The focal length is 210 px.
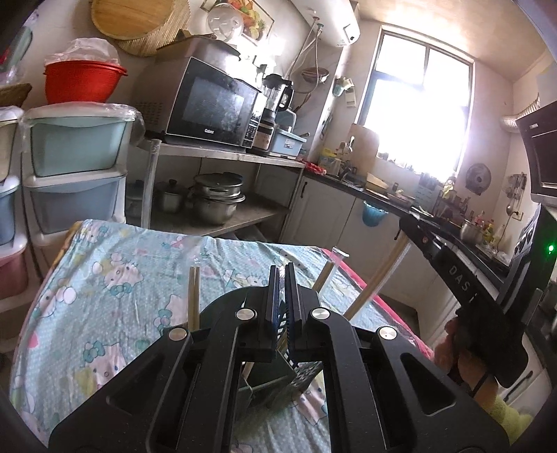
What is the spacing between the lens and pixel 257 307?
0.086 meters

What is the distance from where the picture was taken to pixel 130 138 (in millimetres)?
494

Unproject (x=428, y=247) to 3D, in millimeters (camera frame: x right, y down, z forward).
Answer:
(125, 21, 146)

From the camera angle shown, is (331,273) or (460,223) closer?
(331,273)

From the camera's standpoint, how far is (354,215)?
143.9 cm

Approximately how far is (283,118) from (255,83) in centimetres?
32.0

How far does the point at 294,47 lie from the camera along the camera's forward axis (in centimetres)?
132.8

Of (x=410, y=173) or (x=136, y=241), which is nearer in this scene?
(x=136, y=241)

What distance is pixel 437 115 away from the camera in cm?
148.6

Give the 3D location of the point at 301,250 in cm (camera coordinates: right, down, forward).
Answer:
(7.7, 9.0, 68.3)

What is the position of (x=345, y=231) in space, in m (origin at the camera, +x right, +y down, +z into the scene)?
(0.486, 0.064, 1.489)

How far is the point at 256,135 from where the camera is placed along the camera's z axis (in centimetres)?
97.4

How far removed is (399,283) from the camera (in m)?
1.367

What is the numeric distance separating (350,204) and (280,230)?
0.578 metres

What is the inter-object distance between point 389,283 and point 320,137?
138.0cm

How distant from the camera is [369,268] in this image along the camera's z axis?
1451 mm

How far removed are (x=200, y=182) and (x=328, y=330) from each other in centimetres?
92.0

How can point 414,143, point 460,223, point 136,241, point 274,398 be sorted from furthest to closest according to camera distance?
point 414,143 → point 460,223 → point 136,241 → point 274,398

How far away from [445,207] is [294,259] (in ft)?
5.525

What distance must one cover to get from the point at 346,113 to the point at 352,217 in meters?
1.087

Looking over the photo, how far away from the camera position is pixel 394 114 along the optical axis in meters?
1.709

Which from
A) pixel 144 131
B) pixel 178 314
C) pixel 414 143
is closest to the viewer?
pixel 178 314
